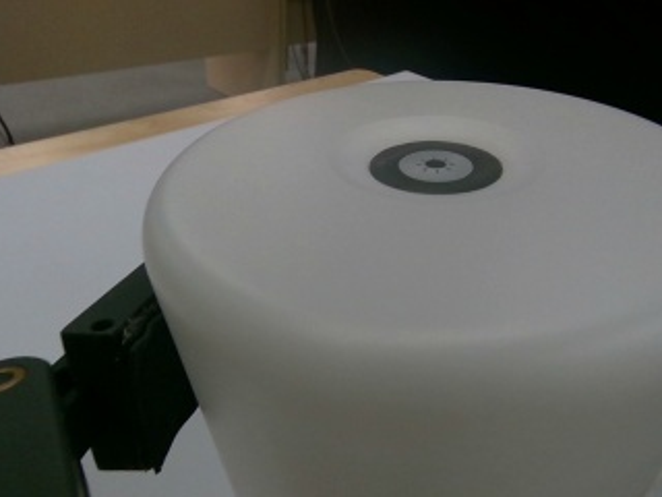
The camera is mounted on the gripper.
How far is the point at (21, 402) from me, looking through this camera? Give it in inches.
2.5 inches
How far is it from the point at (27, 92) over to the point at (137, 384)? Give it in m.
2.191 metres
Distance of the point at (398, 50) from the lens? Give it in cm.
115.1 centimetres
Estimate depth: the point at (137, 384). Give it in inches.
2.9 inches
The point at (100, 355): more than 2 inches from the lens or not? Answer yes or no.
Yes
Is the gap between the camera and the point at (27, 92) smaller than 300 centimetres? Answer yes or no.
Yes
